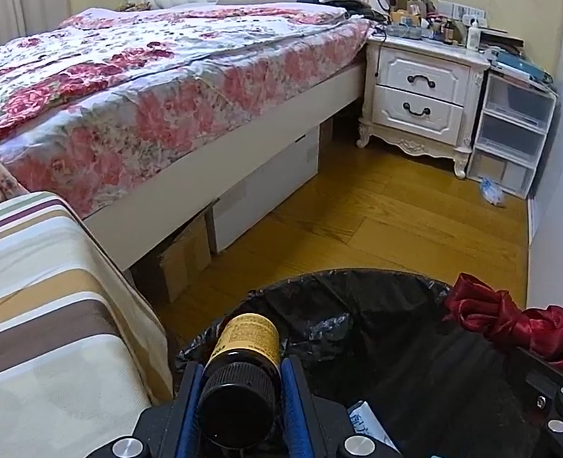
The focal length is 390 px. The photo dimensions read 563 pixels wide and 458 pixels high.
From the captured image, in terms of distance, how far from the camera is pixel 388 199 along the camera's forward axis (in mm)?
1479

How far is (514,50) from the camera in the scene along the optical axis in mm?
1477

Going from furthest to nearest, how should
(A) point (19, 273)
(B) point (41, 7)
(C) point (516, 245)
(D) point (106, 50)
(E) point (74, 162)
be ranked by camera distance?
(B) point (41, 7) > (C) point (516, 245) > (D) point (106, 50) > (E) point (74, 162) > (A) point (19, 273)

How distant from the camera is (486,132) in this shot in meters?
1.529

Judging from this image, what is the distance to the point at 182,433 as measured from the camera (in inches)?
3.09

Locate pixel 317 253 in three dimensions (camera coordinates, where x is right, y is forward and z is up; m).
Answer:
(0.111, 1.212, -0.075)

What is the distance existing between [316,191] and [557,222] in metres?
0.887

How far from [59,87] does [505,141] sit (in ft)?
5.455

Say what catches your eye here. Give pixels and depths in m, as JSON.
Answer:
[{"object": "brown bottle", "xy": [241, 365], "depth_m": 0.109}]

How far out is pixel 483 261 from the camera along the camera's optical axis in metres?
1.198

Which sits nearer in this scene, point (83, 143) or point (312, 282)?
point (312, 282)

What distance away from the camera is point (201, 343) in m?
0.245

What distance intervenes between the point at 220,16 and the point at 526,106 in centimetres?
132.9

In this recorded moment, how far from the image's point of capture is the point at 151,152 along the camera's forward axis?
2.430 ft

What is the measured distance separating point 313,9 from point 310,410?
1.632m

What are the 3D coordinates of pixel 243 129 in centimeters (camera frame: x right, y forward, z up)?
(-9.6, 100.1, 26.1)

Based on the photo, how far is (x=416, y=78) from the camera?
1.523m

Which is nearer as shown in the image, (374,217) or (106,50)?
(106,50)
